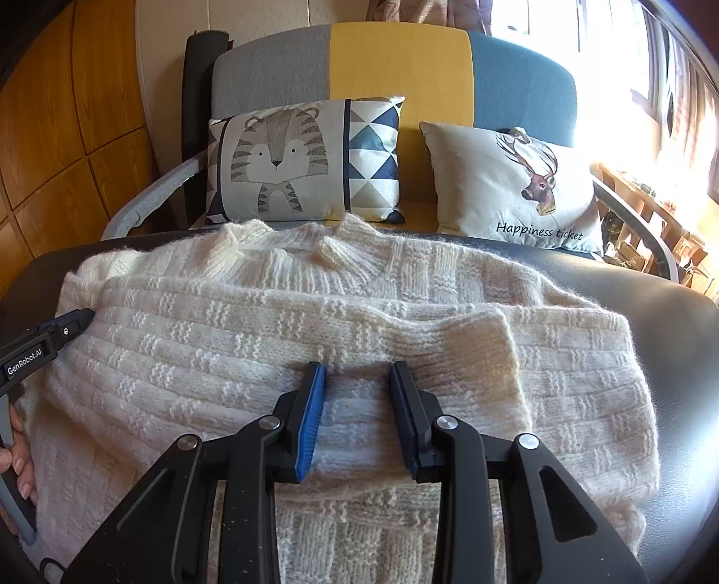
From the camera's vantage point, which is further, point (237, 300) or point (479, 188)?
point (479, 188)

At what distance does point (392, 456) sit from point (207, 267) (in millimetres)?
169

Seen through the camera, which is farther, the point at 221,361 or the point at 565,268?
the point at 565,268

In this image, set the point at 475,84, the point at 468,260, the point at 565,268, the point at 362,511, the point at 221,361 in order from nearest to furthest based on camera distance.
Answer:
1. the point at 362,511
2. the point at 221,361
3. the point at 468,260
4. the point at 565,268
5. the point at 475,84

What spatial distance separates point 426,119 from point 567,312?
0.64m

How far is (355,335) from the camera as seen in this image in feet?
0.42

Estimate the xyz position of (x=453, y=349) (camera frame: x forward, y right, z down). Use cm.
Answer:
(12.0, 4.5, 2.3)

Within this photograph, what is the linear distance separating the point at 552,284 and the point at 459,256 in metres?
0.07

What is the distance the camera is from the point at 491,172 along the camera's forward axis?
1.635ft

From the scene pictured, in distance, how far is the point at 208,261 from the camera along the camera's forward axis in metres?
0.18

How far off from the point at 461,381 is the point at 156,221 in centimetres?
142.1

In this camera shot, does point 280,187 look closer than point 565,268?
No

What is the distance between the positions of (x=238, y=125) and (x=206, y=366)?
678 mm

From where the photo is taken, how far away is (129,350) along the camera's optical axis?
12.3cm

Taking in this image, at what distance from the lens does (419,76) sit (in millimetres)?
518

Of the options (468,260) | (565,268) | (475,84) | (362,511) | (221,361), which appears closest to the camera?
(362,511)

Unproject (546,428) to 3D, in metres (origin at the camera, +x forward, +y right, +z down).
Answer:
(0.097, 0.091, 0.061)

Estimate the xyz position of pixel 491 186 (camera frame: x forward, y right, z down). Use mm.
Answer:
(501, 293, -242)

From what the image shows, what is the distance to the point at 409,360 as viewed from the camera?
122 millimetres

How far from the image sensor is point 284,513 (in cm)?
8.3

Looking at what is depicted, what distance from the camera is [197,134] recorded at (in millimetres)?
685

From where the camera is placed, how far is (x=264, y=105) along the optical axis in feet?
1.96

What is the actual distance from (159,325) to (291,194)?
52.3 centimetres
